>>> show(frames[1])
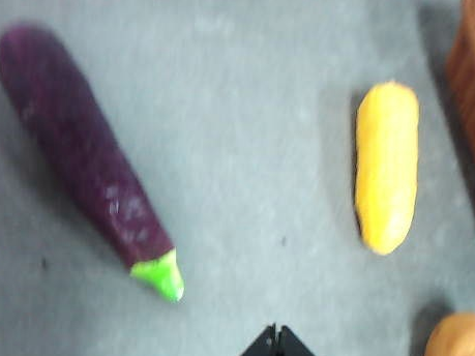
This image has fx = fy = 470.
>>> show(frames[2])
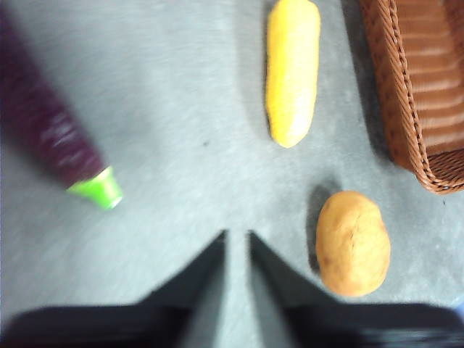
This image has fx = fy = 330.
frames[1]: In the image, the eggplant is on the left.
